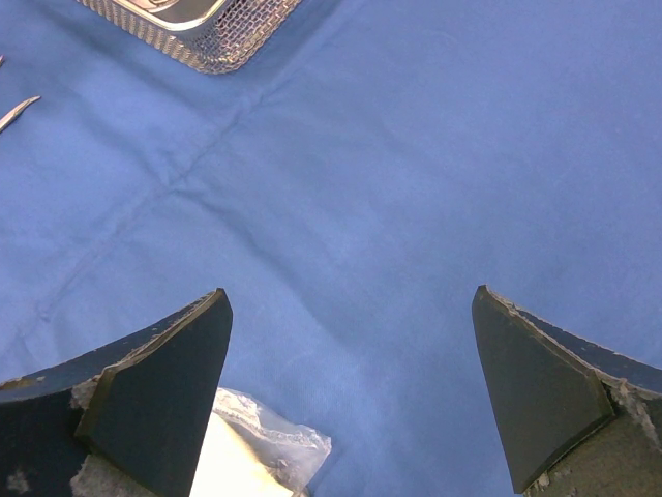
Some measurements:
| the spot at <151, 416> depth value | 93mm. |
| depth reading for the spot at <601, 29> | 324mm. |
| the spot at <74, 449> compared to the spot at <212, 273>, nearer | The spot at <74, 449>. |
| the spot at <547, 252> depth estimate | 281mm. |
